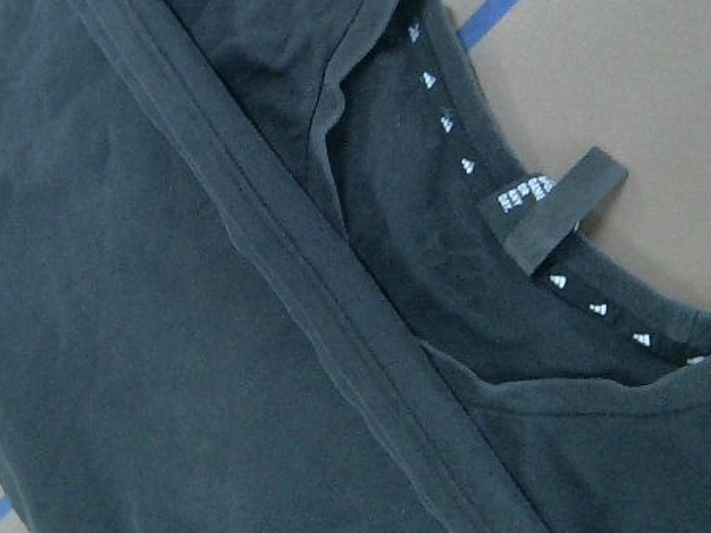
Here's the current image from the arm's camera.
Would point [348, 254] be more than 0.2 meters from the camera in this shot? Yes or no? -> Yes
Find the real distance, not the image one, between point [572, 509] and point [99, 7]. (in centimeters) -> 32.4 centimeters
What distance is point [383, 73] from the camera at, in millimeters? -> 314 millimeters
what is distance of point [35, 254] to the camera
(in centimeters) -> 41.2 centimeters
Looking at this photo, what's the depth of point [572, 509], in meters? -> 0.303 meters
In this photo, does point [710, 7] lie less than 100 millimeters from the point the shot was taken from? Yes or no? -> No
